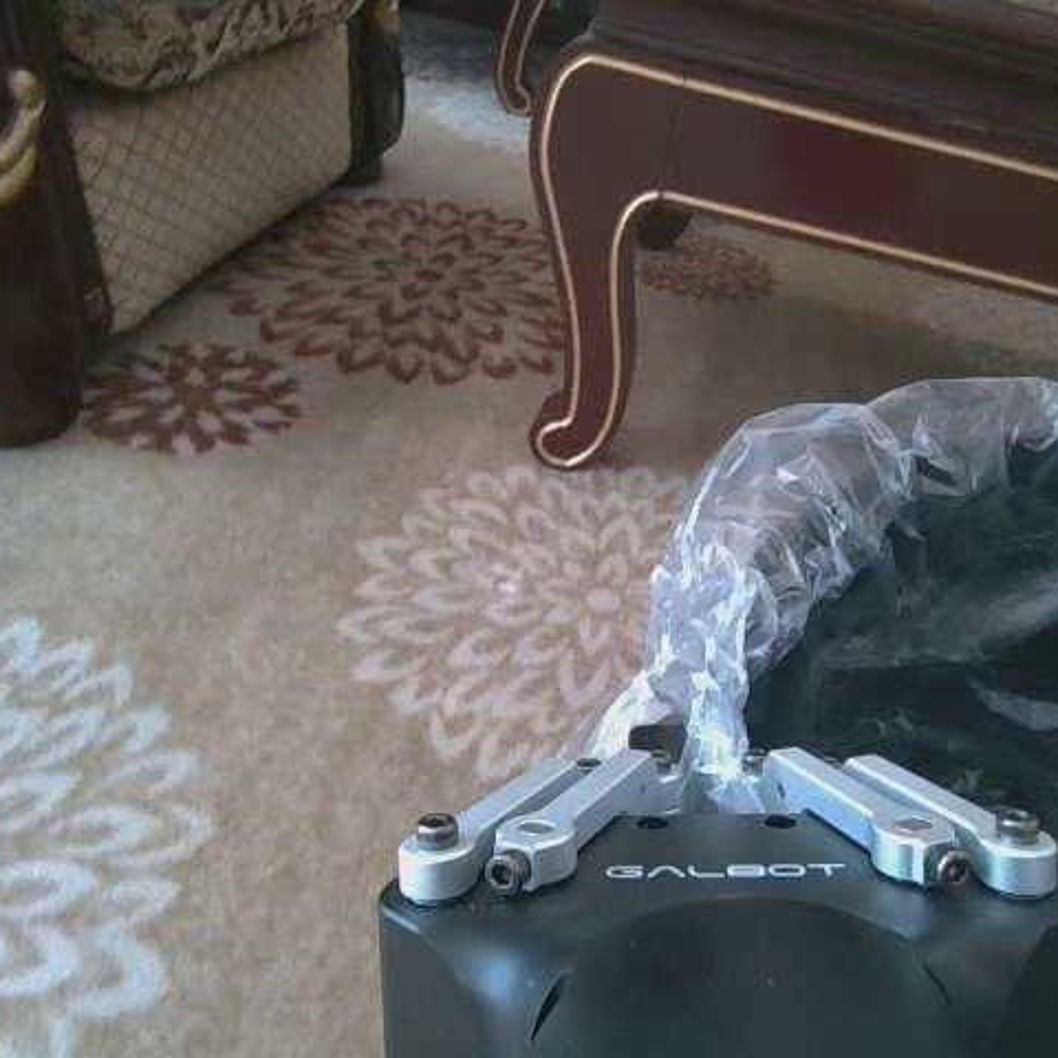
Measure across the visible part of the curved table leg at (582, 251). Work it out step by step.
Physical size ≈ 39.7 cm
Edge pixels: (549, 463), (612, 67)
Size in pixels = sqrt((612 - 549)^2 + (463 - 67)^2) = 401 px
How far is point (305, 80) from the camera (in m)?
1.147
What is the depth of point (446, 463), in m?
0.924
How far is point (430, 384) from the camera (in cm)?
103.3
